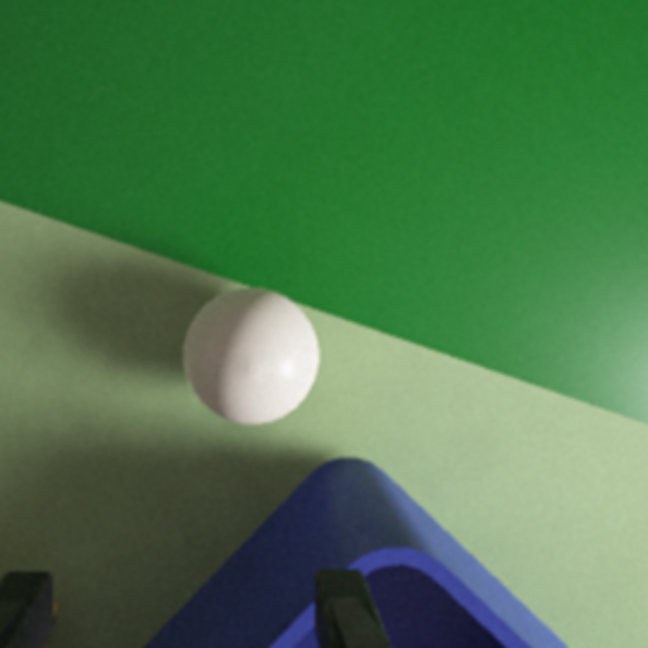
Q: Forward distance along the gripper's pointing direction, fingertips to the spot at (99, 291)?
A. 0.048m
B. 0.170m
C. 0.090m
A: C. 0.090m
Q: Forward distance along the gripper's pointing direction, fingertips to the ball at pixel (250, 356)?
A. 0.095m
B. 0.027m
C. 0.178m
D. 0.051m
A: D. 0.051m
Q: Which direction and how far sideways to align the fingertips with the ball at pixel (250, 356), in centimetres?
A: 1.3cm to the right
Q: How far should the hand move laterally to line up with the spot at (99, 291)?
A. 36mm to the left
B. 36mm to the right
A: A. 36mm to the left
